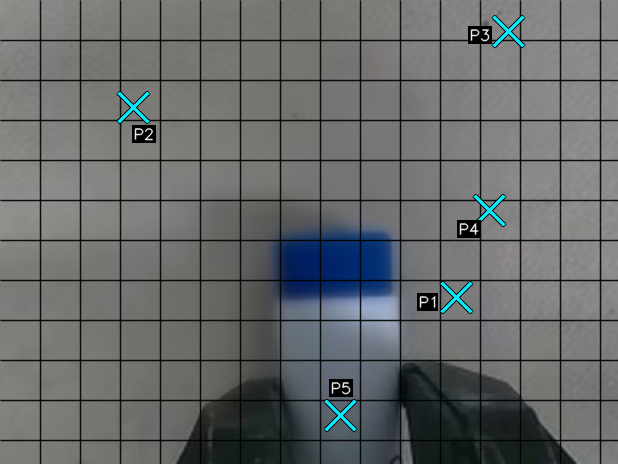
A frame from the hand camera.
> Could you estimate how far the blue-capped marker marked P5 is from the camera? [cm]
Approx. 10.0 cm.
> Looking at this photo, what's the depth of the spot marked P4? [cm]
Approx. 11.6 cm.
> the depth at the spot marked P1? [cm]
Approx. 11.5 cm.
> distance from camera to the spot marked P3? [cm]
Approx. 11.7 cm.
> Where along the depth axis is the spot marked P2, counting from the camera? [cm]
Approx. 11.7 cm.
